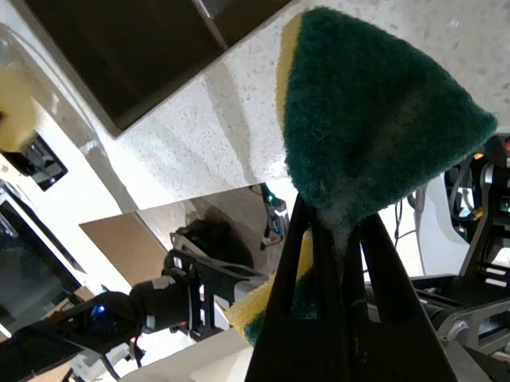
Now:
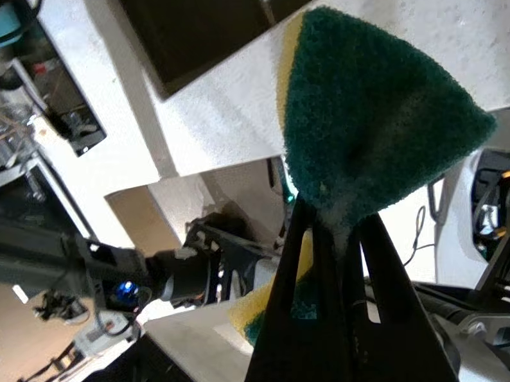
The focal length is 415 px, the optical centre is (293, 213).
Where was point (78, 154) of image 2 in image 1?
[44, 188]
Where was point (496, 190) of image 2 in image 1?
[469, 172]
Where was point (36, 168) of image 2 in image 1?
[5, 203]
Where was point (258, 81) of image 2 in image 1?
[201, 119]
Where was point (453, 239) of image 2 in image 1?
[432, 224]
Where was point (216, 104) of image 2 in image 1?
[166, 142]
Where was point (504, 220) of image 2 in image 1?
[480, 201]
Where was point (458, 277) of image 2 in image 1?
[442, 260]
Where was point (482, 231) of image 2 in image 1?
[460, 214]
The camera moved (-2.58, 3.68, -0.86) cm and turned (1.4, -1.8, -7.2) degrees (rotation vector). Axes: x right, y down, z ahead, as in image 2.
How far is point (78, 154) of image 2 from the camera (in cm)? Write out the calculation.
Match in image 1: (44, 188)
Lens distortion: small
Without the rotation = (44, 188) rotated by (-1.4, 1.8, 7.2) degrees = (66, 169)
Shift in y = 169 − 154 = 15 px
Pixels from centre = 169 − 213 = -44 px
Depth = (focal length × move down − pixels from centre × move ahead) / shift = (415 × 3.68 − (-44) × (-0.86)) / 15 = (1527.2 − 37.84) / 15 = 1489.36 / 15 = 99.3 cm
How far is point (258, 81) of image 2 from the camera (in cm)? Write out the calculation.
Match in image 1: (201, 119)
Lens distortion: small
Without the rotation = (201, 119) rotated by (-1.4, 1.8, 7.2) degrees = (227, 120)
Shift in y = 120 − 81 = 39 px
Pixels from centre = 120 − 213 = -93 px
Depth = (focal length × move down − pixels from centre × move ahead) / shift = (415 × 3.68 − (-93) × (-0.86)) / 39 = (1527.2 − 79.98) / 39 = 1447.22 / 39 = 37.1 cm
